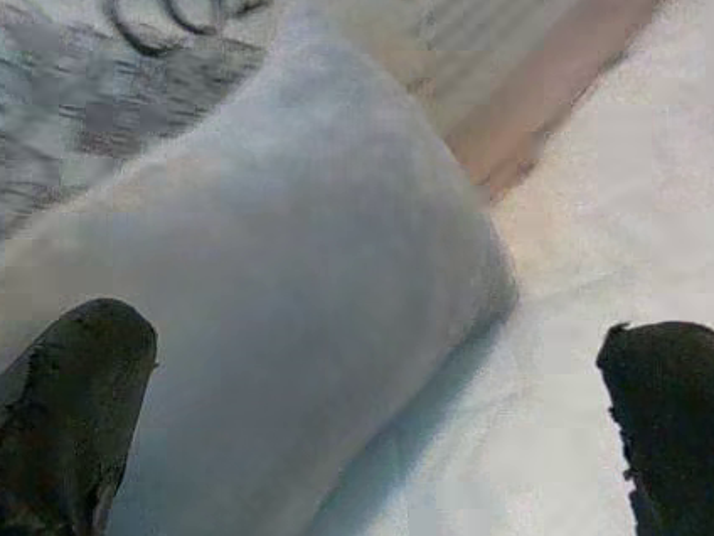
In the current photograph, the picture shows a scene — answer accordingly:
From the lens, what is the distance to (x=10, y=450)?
6.5cm

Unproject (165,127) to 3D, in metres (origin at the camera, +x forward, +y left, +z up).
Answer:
(0.468, 0.133, 0.097)

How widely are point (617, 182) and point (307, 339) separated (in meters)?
0.373

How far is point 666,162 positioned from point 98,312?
602 millimetres

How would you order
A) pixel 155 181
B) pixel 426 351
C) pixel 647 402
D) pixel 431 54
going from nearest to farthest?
pixel 647 402, pixel 155 181, pixel 426 351, pixel 431 54

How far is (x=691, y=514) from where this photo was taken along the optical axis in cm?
8.1

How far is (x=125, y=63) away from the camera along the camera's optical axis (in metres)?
0.453

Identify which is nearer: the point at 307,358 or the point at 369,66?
the point at 307,358

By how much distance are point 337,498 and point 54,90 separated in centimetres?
30.8

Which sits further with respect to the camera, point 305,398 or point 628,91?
point 628,91

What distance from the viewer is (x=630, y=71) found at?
0.799m

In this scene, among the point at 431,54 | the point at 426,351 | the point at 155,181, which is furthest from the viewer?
the point at 431,54

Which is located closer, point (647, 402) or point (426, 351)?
point (647, 402)

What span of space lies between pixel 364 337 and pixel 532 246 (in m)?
0.244

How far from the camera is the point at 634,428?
3.68 inches

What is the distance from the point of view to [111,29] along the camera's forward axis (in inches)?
17.70

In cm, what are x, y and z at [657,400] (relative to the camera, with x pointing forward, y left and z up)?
(8.7, -3.8, -1.7)

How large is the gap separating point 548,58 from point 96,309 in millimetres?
778

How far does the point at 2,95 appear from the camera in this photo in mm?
399

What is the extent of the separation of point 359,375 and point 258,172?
124mm

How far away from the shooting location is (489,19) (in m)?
0.729

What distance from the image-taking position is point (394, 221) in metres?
0.400

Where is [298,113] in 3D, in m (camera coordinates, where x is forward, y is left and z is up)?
(0.398, 0.034, 0.090)
